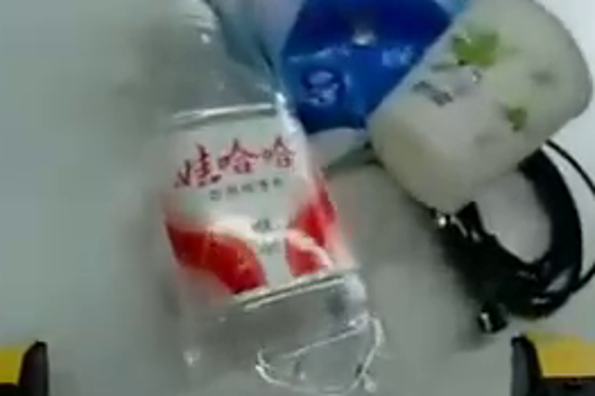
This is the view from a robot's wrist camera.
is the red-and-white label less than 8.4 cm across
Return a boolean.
true
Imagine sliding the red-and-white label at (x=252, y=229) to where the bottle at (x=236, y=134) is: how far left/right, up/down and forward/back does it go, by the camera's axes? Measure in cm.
0.5 cm to the left / 2.4 cm up / 1.5 cm forward
